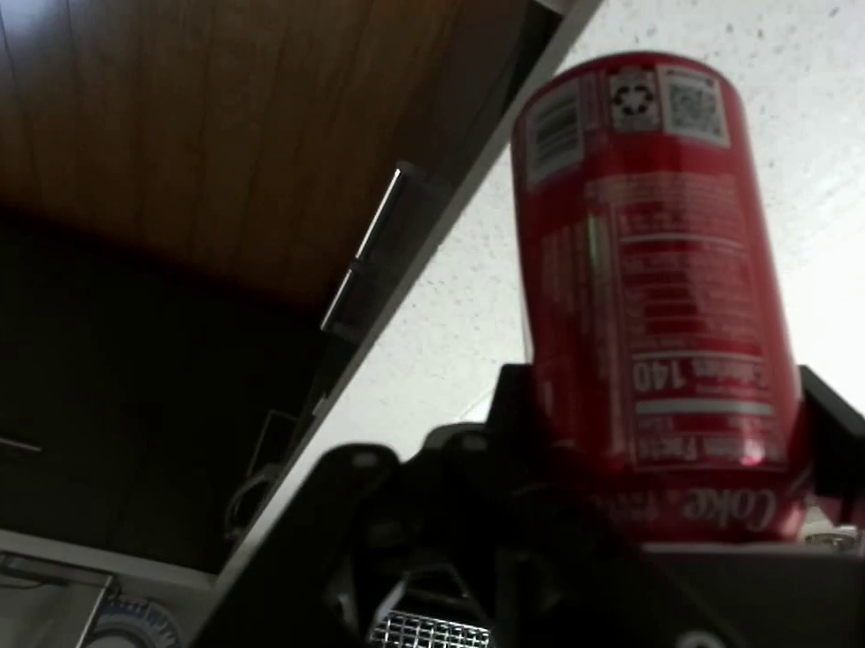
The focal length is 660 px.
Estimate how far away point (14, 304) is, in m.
1.822
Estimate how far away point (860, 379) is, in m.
0.447
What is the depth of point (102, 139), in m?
1.700
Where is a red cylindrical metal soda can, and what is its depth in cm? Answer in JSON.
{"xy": [661, 354], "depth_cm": 12.8}
